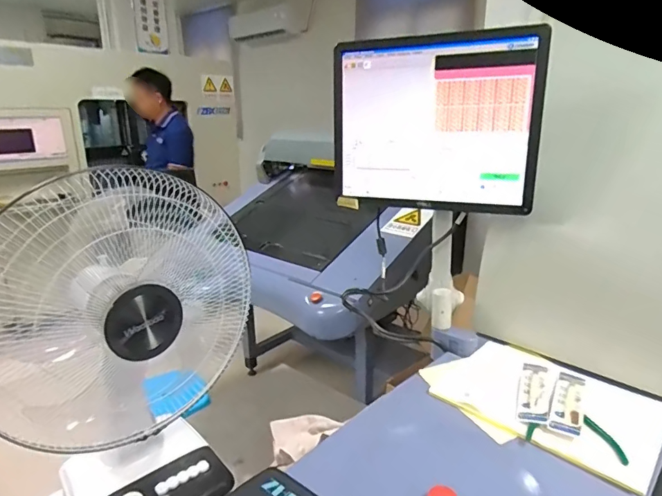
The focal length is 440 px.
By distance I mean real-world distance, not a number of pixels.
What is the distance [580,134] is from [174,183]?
2.508 ft

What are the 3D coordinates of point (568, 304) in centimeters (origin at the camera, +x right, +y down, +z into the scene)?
(44.3, 10.5, 82.7)

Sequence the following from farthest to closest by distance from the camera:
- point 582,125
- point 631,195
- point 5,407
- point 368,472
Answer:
1. point 582,125
2. point 631,195
3. point 5,407
4. point 368,472

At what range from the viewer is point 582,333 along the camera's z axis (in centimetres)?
81.2

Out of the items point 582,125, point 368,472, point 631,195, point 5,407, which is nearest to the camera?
point 368,472

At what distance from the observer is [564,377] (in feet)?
2.54

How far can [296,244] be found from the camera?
192.3cm

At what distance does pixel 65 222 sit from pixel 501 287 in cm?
79.7

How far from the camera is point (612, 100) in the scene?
87.4 cm

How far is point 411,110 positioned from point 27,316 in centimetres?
70.8

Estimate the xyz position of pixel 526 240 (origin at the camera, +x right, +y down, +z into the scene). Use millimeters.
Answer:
(378, -14, 857)

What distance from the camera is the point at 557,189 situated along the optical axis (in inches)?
31.85

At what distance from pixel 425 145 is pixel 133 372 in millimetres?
664

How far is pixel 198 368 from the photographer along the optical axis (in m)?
0.84

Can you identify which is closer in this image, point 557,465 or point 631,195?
point 557,465

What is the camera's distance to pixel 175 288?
0.81m

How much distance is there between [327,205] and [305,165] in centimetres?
55.6

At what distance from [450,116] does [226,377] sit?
208.4cm

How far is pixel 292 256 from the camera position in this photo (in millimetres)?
1921

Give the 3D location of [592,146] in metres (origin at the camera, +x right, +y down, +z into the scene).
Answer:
(0.479, -0.186, 0.814)

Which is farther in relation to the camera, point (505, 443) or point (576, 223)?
point (576, 223)

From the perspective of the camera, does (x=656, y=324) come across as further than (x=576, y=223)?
No

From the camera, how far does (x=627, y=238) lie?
0.76m
